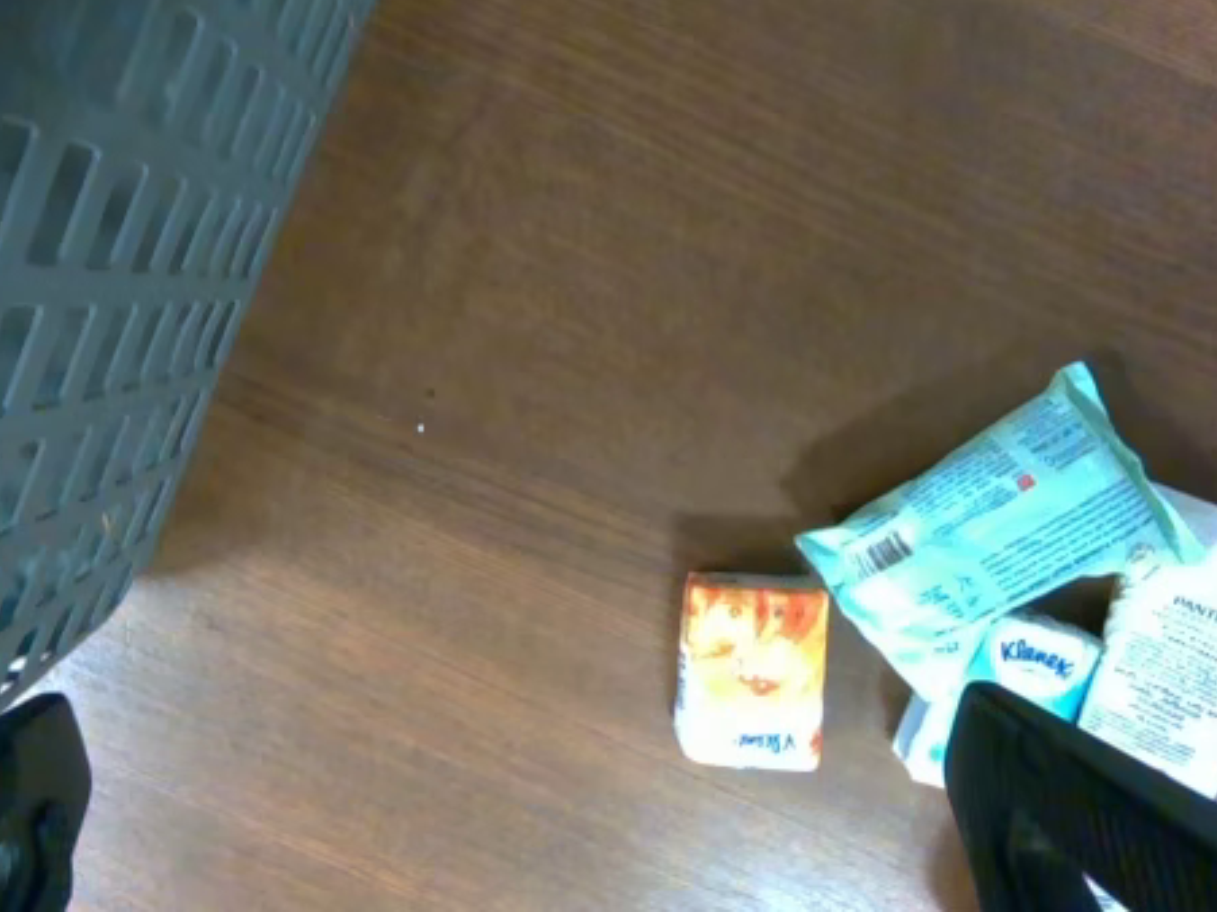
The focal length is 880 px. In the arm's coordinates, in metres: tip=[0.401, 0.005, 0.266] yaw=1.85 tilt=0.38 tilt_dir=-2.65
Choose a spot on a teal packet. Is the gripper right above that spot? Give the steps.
Teal packet: at (1034, 511)
Where the gripper would land: (579, 455)
Error right in the image: about 0.167 m
Error up in the image: about -0.013 m
Image right, in the arm's axes = (cos(yaw), sin(yaw)) = (cos(1.85), sin(1.85)) = (-0.276, 0.961)
Image up, in the arm's axes = (-sin(yaw), cos(yaw)) = (-0.961, -0.276)
Move = error right * image right + error up * image up = 0.167 * (-0.276, 0.961) + (-0.013) * (-0.961, -0.276) = (-0.034, 0.164) m
Target = tip + move = (0.401, 0.005) + (-0.034, 0.164) = (0.367, 0.169) m
Distance to move = sqrt((-0.034)^2 + 0.164^2) = 0.167 m
Lined up (within 0.02 m)? 0.167 >= 0.02, so no
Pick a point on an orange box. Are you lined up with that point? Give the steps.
Orange box: at (751, 654)
Where the gripper would land: (579, 455)
Error right in the image: about 0.070 m
Error up in the image: about -0.075 m
Image right, in the arm's axes = (cos(yaw), sin(yaw)) = (cos(1.85), sin(1.85)) = (-0.276, 0.961)
Image up, in the arm's axes = (-sin(yaw), cos(yaw)) = (-0.961, -0.276)
Move = error right * image right + error up * image up = 0.070 * (-0.276, 0.961) + (-0.075) * (-0.961, -0.276) = (0.053, 0.088) m
Target = tip + move = (0.401, 0.005) + (0.053, 0.088) = (0.454, 0.093) m
Distance to move = sqrt(0.053^2 + 0.088^2) = 0.103 m
Lined up (within 0.02 m)? 0.103 >= 0.02, so no
